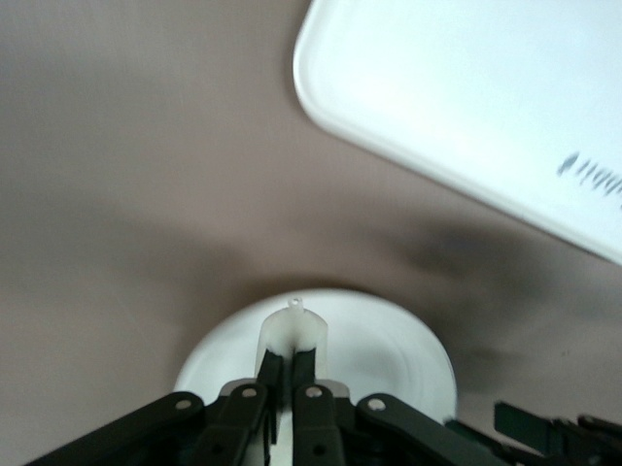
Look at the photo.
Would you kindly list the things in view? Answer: A white plate-like object, a white board or tray, and a black gripper
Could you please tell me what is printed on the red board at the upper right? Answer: The board at the upper right is actually white, and it has dark slanted marks on it.
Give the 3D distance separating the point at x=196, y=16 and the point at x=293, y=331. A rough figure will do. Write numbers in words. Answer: seventeen centimetres
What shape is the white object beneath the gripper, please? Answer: Round, like a disc
